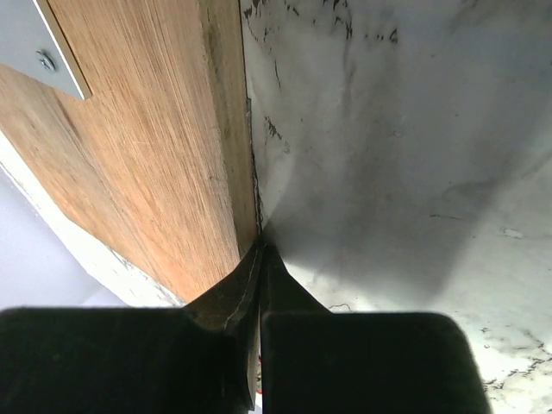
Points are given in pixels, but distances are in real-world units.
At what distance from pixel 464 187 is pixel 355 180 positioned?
2.8 cm

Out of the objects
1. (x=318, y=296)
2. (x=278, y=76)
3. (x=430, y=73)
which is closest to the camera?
(x=430, y=73)

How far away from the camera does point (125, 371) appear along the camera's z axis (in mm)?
30

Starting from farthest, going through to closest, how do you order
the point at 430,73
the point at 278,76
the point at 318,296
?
the point at 318,296
the point at 278,76
the point at 430,73

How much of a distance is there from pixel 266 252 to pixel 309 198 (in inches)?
1.28

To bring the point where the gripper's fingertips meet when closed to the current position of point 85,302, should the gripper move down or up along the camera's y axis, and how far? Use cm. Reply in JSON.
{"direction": "down", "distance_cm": 15.8}

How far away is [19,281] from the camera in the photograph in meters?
0.52

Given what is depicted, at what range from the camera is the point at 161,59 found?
8.9 centimetres

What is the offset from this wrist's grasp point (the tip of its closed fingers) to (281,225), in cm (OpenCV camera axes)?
(0.8, -1.3, -1.7)

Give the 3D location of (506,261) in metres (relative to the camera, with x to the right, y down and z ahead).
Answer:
(0.057, 0.013, 0.084)

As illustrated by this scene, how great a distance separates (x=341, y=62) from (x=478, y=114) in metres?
0.03

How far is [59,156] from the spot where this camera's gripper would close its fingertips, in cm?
15.5

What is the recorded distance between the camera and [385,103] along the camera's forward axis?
75 millimetres

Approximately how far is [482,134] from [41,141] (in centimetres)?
24.7

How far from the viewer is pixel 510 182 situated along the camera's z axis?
0.07m

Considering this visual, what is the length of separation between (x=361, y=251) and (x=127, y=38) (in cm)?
9.5

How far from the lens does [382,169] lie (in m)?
0.09

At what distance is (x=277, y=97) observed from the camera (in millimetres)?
92

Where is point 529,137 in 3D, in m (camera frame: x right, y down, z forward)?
(0.047, -0.014, 0.063)

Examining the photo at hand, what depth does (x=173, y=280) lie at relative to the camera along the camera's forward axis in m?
0.24

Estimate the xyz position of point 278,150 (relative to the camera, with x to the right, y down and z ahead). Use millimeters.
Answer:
(0, -19, 106)

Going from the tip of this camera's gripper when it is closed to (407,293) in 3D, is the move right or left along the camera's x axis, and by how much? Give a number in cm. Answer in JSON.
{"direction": "right", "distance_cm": 5.1}

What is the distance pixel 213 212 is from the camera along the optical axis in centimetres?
12.9

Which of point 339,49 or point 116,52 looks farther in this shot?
point 116,52

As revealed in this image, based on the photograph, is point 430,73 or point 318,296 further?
point 318,296

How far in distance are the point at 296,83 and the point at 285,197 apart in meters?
0.04

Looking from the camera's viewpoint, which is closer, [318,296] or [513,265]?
[513,265]
